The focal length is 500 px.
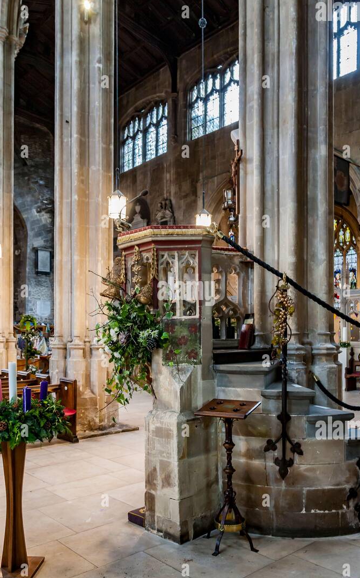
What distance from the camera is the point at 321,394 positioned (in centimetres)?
491

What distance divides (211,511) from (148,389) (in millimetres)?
1111

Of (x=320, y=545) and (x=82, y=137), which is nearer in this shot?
(x=320, y=545)

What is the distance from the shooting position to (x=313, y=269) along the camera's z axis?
203 inches

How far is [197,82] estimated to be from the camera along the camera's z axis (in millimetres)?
19335

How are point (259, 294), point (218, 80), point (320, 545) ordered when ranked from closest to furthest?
1. point (320, 545)
2. point (259, 294)
3. point (218, 80)

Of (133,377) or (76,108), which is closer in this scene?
(133,377)

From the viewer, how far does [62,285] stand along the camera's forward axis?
8197mm

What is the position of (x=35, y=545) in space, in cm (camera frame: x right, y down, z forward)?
(-108, 191, 362)

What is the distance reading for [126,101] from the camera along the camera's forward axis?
74.2 ft

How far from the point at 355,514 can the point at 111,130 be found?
22.9ft

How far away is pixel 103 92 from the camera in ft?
28.0

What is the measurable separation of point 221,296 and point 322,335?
44.2 inches

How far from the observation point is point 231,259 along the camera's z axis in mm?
4995

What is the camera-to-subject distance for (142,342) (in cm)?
386

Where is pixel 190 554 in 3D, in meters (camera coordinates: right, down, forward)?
(0.08, 1.88, 3.42)

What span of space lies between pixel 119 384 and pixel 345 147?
1303cm

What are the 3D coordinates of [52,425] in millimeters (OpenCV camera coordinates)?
(-882, 946, 3419)

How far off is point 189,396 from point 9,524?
1.56 metres

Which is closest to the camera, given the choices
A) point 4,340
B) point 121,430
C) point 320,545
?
point 320,545

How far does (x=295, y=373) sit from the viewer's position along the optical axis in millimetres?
4741

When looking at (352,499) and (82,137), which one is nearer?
(352,499)

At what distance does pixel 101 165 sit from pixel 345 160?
27.0ft
